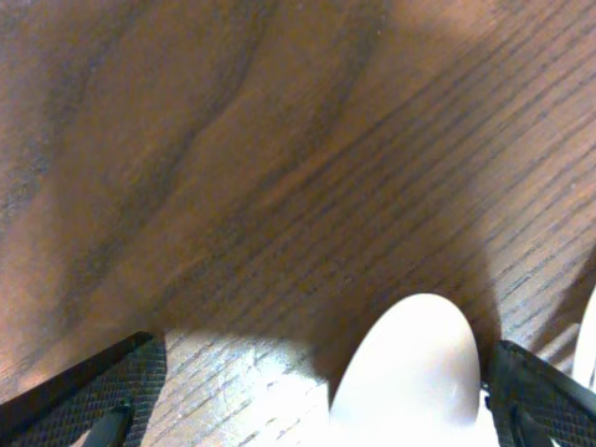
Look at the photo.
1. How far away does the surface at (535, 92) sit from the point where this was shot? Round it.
About 3 inches from the camera.
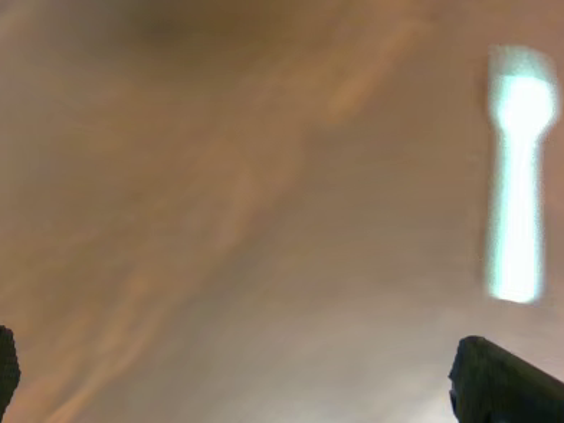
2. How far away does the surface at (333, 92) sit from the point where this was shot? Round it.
About 12 inches from the camera.
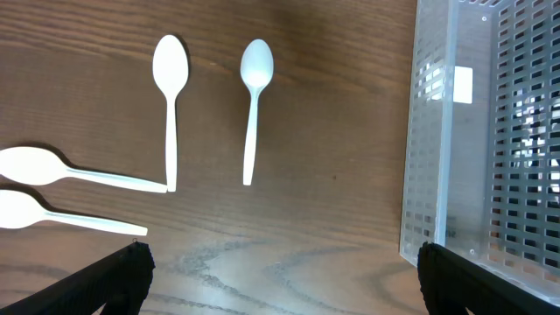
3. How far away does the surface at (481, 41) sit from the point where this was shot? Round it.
About 14 inches from the camera.
